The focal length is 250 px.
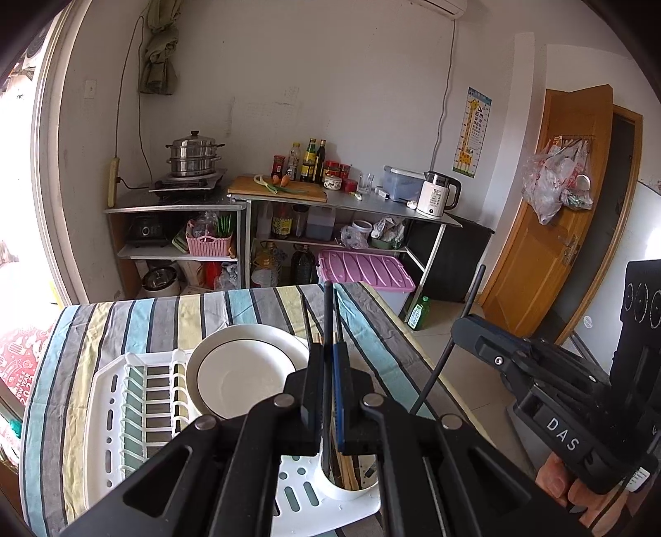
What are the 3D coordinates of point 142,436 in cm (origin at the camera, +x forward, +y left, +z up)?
(21.3, 23.2, -19.1)

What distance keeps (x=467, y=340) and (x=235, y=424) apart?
0.432 ft

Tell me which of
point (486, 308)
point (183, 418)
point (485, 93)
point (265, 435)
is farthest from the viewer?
point (486, 308)

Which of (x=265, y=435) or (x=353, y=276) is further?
(x=353, y=276)

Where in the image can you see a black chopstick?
(328,305)

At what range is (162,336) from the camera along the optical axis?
361 millimetres

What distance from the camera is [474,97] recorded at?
119.2cm

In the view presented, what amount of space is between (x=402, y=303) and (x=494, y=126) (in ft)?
5.10

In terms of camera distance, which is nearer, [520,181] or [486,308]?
[520,181]

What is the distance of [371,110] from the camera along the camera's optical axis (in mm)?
1234

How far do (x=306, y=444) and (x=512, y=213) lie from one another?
2130 millimetres

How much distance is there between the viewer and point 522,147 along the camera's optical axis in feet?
3.98

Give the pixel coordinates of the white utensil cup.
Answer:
(361, 495)

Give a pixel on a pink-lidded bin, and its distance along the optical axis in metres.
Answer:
(367, 269), 1.456 metres

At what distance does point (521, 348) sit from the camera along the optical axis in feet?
0.38

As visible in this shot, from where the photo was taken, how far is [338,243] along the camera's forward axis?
152.1cm

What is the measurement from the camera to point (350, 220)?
1.60 metres

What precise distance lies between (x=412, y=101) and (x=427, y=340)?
152.6cm

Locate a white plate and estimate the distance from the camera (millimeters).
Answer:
[244,371], 290 millimeters

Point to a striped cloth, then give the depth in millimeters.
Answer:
(173, 310), 414 millimeters

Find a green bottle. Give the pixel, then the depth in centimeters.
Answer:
(419, 313), 149.5 centimeters

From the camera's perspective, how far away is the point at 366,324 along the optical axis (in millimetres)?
487

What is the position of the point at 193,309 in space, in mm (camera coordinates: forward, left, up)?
(429, 248, -47)
